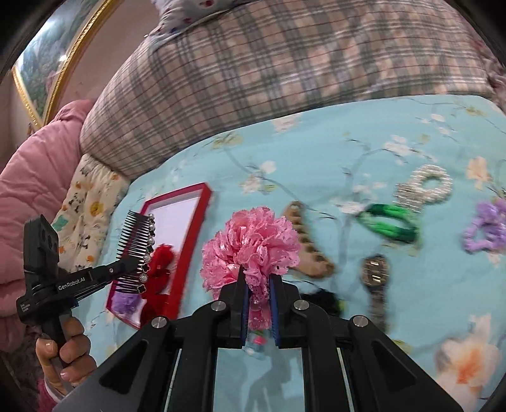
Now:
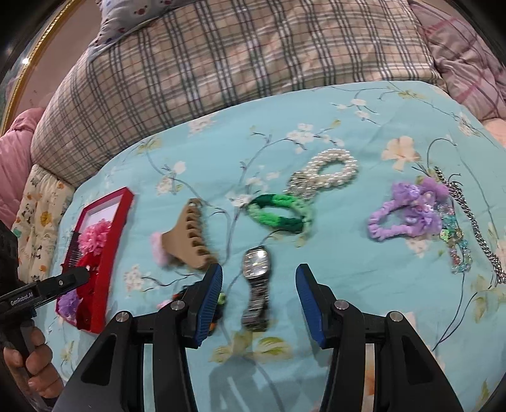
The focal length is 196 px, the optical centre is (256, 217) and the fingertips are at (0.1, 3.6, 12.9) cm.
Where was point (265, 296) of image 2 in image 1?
[385, 302]
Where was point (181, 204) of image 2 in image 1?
[278, 206]
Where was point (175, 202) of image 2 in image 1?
[267, 202]
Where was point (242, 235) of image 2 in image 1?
[356, 242]
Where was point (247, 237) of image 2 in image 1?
[361, 245]
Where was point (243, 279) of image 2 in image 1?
[361, 285]
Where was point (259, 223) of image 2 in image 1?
[372, 231]
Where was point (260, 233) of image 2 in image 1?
[373, 241]
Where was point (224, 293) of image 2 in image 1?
[343, 300]
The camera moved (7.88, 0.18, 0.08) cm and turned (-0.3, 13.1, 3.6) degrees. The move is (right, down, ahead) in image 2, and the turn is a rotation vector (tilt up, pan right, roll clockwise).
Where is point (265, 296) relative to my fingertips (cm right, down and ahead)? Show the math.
Same point in image 1: (385, 302)
Lens distortion: too large to triangulate
Estimated depth: about 15.9 cm
Right of the camera: about 0.8 cm
Down from the camera: about 6.7 cm
Offset = (right, down, depth) - fingertips = (0.8, 6.7, 15.9) - (0.1, 3.6, 12.9) = (0.7, 3.1, 3.0) cm
Between the fingers? no
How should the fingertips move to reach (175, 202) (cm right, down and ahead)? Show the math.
Same point in image 1: (267, 202)
Lens distortion: too large to triangulate
Estimated depth: about 29.9 cm
Right of the camera: about -13.1 cm
Down from the camera: about -2.6 cm
Offset = (right, down, depth) - fingertips = (-13.1, -2.6, 29.9) - (0.1, 3.6, 12.9) = (-13.2, -6.2, 17.0) cm
Between the fingers? no
